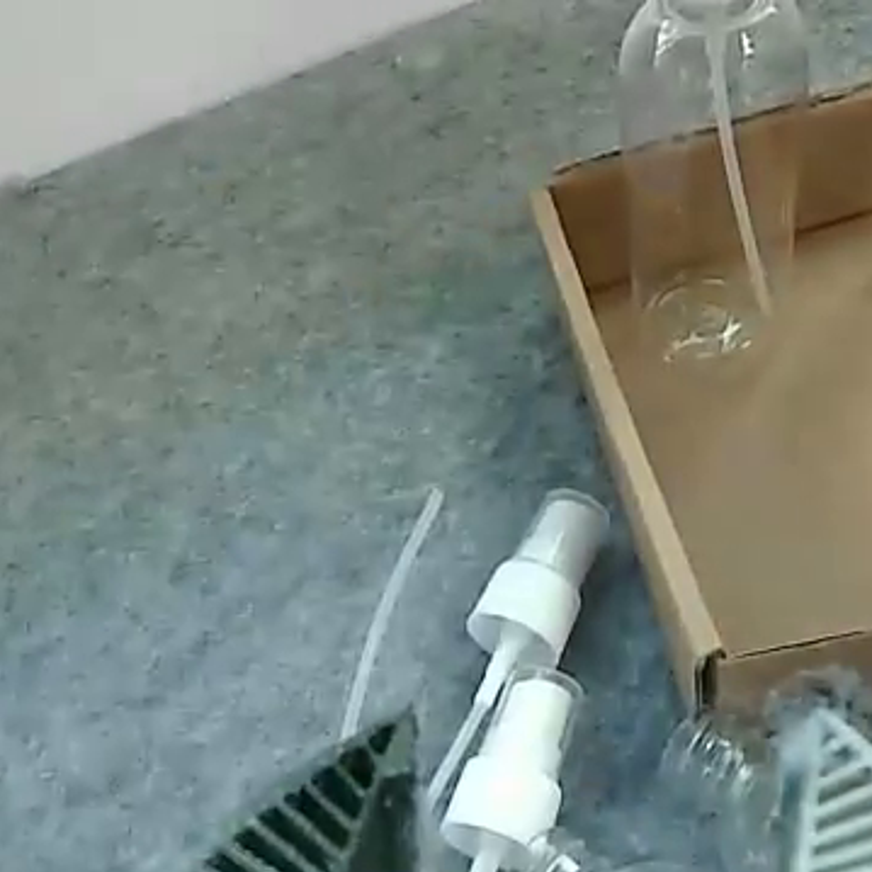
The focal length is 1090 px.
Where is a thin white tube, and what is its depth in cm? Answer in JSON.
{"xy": [436, 496], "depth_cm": 29.5}
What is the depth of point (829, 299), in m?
0.301
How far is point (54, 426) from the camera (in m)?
0.338
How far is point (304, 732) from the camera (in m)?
0.264
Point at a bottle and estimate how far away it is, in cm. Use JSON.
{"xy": [705, 61], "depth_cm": 22.9}
